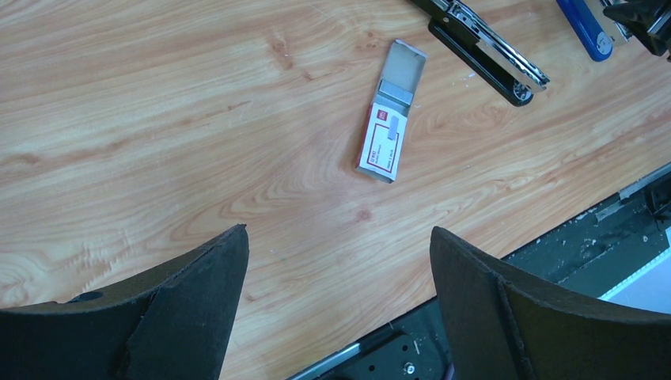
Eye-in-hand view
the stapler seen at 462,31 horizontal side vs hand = right
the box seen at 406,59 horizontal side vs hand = right
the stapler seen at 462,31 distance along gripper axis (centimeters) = 26.3
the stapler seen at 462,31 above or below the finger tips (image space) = above
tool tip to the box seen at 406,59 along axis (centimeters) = 24.1
